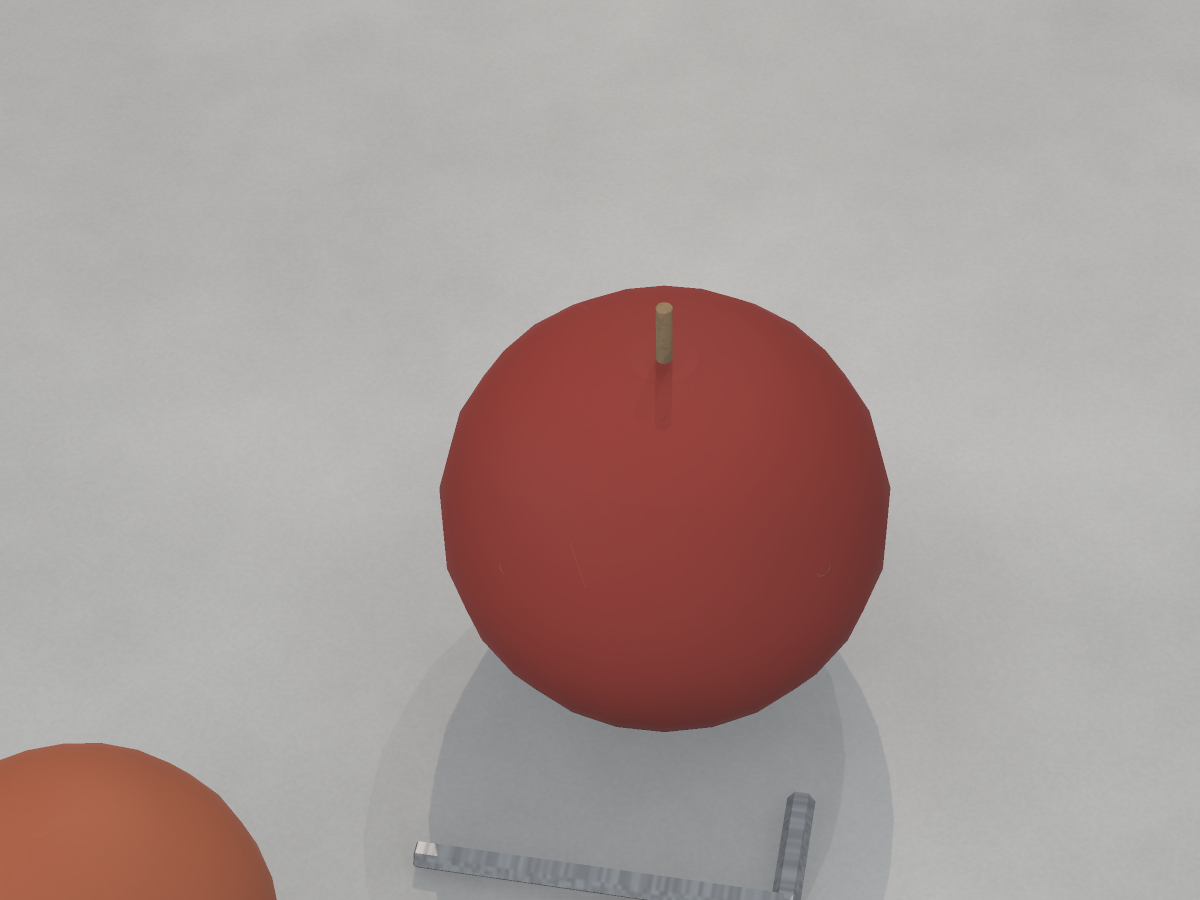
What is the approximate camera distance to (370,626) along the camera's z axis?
0.42 m

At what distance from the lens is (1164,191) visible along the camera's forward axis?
49.2cm

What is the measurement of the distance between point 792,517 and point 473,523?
0.05 m

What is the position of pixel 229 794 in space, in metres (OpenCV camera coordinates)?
(-0.059, 0.055, 0.394)

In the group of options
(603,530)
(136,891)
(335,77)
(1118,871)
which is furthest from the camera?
(335,77)

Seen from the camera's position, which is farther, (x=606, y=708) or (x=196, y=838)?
(x=606, y=708)

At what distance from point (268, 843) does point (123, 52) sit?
21.3 cm

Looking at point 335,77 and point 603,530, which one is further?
point 335,77

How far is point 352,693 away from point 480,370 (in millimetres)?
79

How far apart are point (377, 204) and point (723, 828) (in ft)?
0.54

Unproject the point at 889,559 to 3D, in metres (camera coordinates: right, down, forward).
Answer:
(0.050, 0.019, 0.426)

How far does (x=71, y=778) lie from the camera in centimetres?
32.8

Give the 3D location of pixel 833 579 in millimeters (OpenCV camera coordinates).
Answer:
(35, 19, 367)

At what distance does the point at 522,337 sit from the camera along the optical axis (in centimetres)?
38.7

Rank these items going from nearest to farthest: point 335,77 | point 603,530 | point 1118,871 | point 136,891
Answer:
1. point 136,891
2. point 603,530
3. point 1118,871
4. point 335,77

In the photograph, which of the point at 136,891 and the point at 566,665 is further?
the point at 566,665

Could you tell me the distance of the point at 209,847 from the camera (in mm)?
329

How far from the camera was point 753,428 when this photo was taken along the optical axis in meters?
0.36

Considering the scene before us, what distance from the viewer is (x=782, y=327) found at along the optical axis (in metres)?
0.38

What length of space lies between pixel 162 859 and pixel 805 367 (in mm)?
122

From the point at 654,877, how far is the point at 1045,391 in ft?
0.43

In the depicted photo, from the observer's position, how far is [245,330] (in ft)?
1.54

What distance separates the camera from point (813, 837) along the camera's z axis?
38.6 cm
